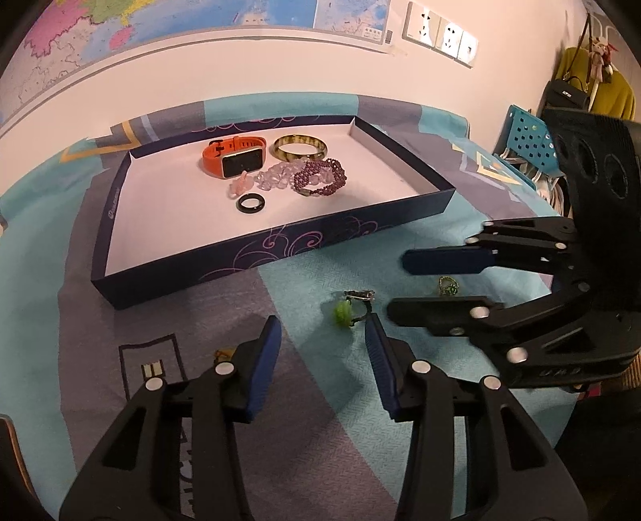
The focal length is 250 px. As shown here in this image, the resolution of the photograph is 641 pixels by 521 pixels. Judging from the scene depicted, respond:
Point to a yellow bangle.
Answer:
[301,146]

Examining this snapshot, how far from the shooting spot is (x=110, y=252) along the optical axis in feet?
0.45

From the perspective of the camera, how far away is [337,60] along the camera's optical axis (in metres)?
0.30

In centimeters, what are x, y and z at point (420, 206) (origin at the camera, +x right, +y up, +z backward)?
(8.4, 4.4, -19.6)

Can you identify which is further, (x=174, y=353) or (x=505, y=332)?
(x=174, y=353)

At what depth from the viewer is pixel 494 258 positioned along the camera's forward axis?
0.393 ft

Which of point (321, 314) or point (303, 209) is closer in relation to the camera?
point (321, 314)

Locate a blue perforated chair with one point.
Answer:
(528, 140)

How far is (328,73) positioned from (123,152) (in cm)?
33.6

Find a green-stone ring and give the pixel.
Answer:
[350,308]

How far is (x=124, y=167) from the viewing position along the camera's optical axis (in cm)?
17.6

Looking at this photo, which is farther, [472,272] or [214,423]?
[472,272]

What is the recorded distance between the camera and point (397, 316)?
0.12m

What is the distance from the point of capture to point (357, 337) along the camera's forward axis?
0.443 ft

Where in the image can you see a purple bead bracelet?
(320, 180)

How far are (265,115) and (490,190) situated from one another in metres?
0.35

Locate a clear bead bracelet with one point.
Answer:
(275, 178)

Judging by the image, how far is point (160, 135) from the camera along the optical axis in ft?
0.83

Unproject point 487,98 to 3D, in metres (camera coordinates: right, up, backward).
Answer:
(0.486, 0.473, -0.488)

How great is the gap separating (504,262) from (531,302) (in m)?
0.05

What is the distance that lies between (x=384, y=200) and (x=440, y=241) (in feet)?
0.21

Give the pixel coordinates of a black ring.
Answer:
(250, 203)

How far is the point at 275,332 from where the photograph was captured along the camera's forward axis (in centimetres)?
10.9
